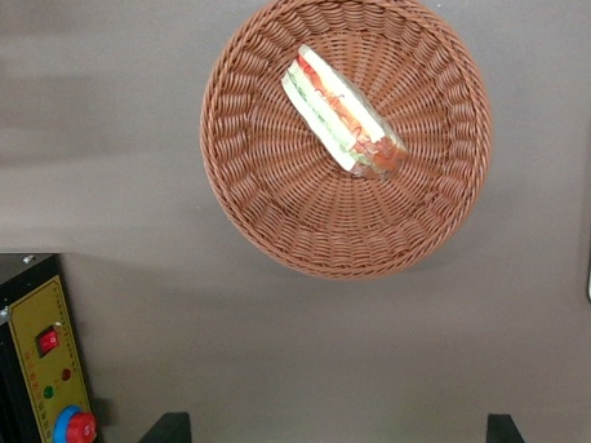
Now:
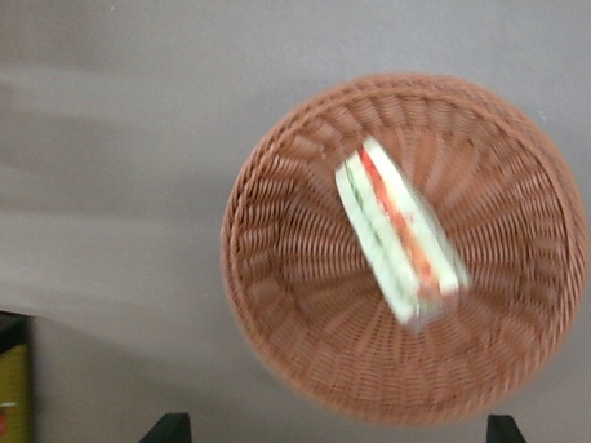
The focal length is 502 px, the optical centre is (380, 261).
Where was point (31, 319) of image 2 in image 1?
[61, 255]
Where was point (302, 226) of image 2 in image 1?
[264, 131]
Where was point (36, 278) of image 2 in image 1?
[57, 219]
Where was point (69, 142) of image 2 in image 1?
[61, 98]
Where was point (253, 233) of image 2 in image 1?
[226, 141]
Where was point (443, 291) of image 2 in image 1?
[374, 141]
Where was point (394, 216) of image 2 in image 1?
[329, 97]
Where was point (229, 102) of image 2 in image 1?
[184, 39]
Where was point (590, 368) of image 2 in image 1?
[519, 210]
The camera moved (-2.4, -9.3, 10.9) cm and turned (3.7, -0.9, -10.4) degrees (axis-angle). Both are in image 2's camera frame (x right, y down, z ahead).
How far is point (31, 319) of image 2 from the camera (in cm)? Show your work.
Match in image 1: (61, 255)
Lens distortion: small
With the camera's turn undone = (61, 255) rotated by (-3.7, 0.9, 10.4) degrees = (76, 231)
Disparity in y = 231 - 319 = -88 px
Pixels from centre = 231 - 261 = -30 px
Depth = (focal length × move down - pixels from centre × move ahead) / disparity = (502 × (-9.3) - (-30) × 10.9) / (-88) = (-4668.6 - (-327)) / (-88) = -4341.6 / (-88) = 49.3 cm
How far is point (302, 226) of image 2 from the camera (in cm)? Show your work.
Match in image 1: (264, 131)
Lens distortion: small
With the camera's turn undone = (264, 131) rotated by (-3.7, 0.9, 10.4) degrees = (296, 148)
Disparity in y = 148 - 226 = -78 px
Pixels from centre = 148 - 261 = -113 px
Depth = (focal length × move down - pixels from centre × move ahead) / disparity = (502 × (-9.3) - (-113) × 10.9) / (-78) = (-4668.6 - (-1231.7)) / (-78) = -3436.9 / (-78) = 44.1 cm
